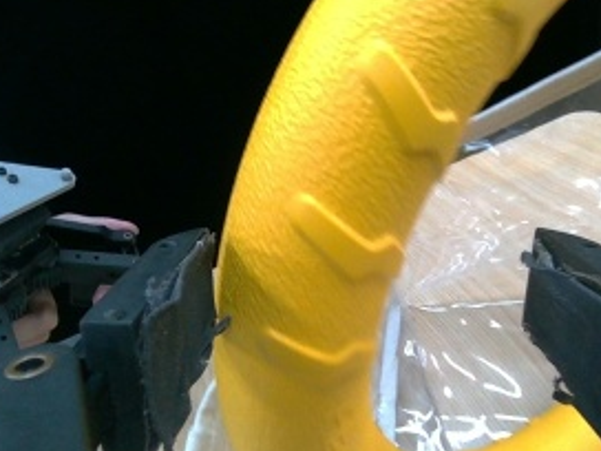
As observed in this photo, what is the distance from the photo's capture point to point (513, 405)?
28.0 centimetres

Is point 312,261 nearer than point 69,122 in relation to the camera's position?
Yes

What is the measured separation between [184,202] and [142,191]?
0.097 meters

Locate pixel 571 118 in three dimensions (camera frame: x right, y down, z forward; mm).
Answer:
(310, -123, 531)

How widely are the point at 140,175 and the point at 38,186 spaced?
876 mm

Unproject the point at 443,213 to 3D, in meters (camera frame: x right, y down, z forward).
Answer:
(0.139, -0.012, 0.460)

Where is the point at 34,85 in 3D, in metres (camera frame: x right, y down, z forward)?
(-0.508, -0.268, 0.948)

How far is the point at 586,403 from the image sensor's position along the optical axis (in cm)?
7.7

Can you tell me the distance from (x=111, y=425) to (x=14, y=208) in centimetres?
21.1

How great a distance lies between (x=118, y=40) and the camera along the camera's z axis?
0.950 metres

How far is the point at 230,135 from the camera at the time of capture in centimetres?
110.8

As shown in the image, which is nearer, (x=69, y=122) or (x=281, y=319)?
(x=281, y=319)

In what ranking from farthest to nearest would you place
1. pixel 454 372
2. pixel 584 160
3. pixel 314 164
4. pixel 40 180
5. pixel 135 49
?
pixel 135 49 → pixel 584 160 → pixel 454 372 → pixel 40 180 → pixel 314 164

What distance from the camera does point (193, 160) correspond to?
111.0cm

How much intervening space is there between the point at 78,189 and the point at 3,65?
0.904ft

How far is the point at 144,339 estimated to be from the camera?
2.71 inches

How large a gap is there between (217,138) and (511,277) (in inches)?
33.42

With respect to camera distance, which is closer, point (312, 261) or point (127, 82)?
point (312, 261)

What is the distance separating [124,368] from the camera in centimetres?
6.8

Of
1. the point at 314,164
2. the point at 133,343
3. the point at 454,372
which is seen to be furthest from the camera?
the point at 454,372

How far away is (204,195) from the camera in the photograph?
3.800ft

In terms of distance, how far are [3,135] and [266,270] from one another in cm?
107.0

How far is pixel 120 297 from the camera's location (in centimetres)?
7.5
